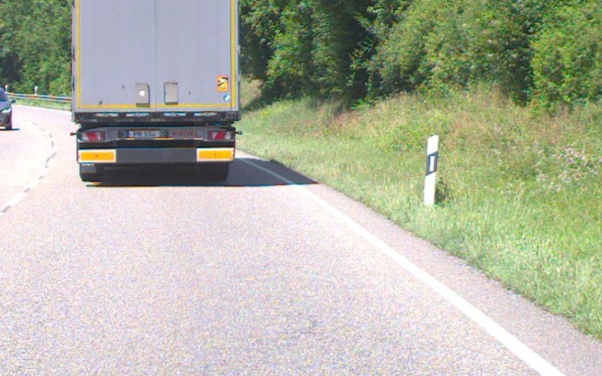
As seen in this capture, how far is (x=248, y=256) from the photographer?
2382 cm

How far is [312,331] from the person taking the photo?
1650 cm

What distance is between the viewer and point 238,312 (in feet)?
58.1

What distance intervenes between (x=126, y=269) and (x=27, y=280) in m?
1.51

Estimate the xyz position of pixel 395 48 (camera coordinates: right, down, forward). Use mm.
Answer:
(2900, -4237, 79935)

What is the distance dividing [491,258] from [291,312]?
5094 millimetres

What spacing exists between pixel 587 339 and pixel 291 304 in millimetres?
3141

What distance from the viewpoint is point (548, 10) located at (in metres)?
53.9

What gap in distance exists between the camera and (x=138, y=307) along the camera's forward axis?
59.7ft

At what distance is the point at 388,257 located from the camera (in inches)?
936

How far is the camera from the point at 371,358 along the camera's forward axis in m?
14.8

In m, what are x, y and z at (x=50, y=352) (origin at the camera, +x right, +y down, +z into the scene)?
(-1.45, 0.95, 15.16)

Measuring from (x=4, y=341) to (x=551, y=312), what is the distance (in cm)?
418

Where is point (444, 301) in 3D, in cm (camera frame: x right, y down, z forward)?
(103, 81, 1884)

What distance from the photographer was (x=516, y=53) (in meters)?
54.8

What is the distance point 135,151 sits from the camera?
128 feet

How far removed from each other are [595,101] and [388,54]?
33.0 metres
